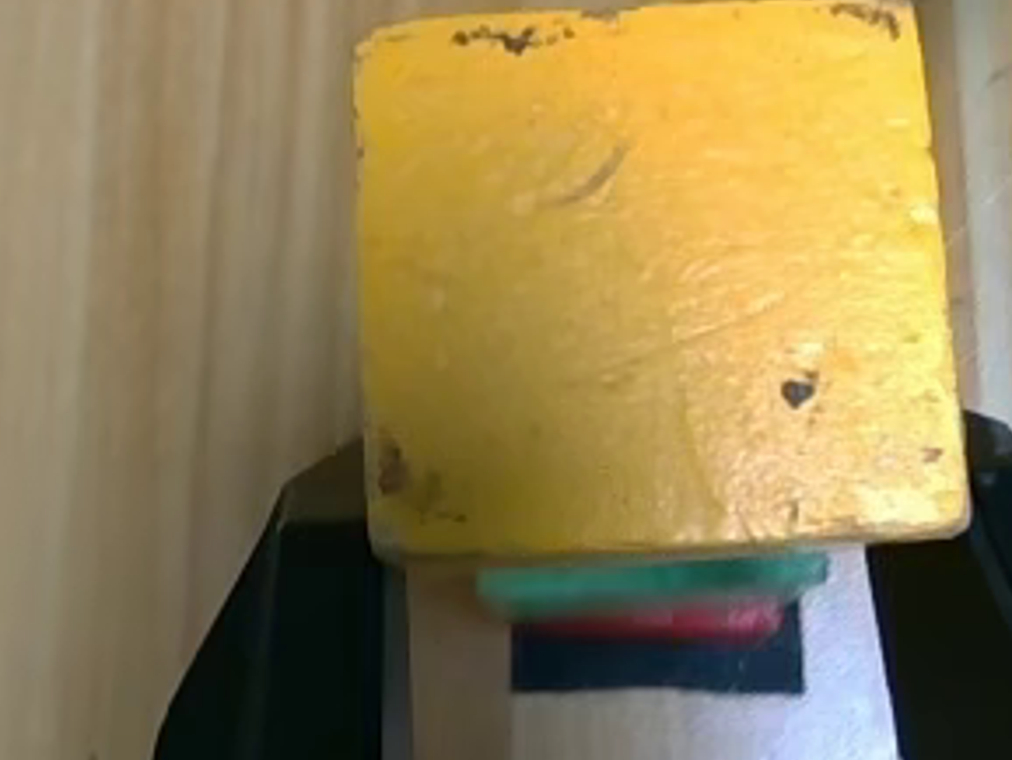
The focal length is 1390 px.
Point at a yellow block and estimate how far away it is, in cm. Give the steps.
Location: (646, 225)
Edges: (361, 295), (942, 267)
Apparent size = √((942 - 361)² + (295 - 267)²) = 582 px
True size ≈ 4.0 cm
Depth = focal length × true size / apparent size = 1390 × 4.0 / 582 = 9.6 cm
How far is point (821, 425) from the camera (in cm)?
9.2
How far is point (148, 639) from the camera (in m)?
0.249
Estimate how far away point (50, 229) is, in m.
0.269
